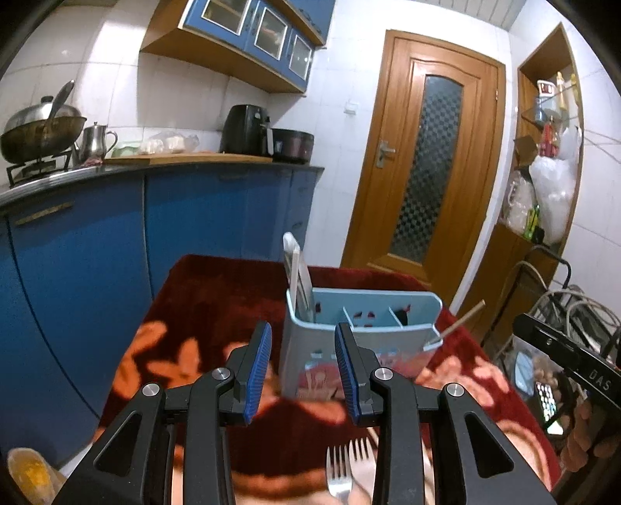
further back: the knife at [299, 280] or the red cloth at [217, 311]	the red cloth
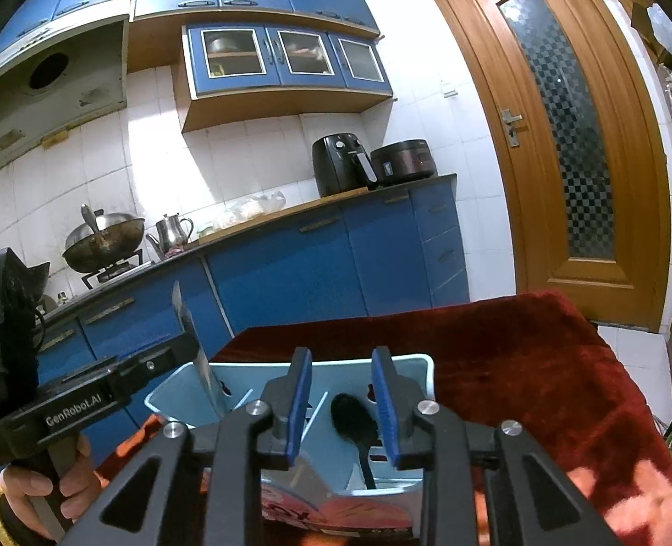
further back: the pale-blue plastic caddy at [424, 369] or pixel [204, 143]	pixel [204, 143]
